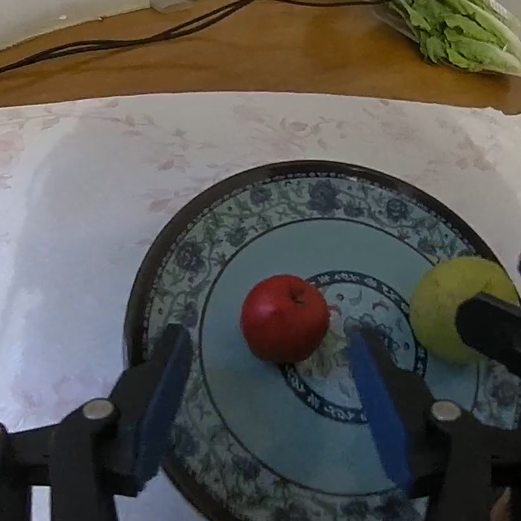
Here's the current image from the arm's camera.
> The red apple seen at 285,315 wider than 0.02 m? Answer in JSON.
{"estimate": true}
> Tell me whether the blue-patterned plate seen at 271,447 needs to go down or up in the image to reach the red apple seen at 285,315. Answer in JSON.
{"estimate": "up"}
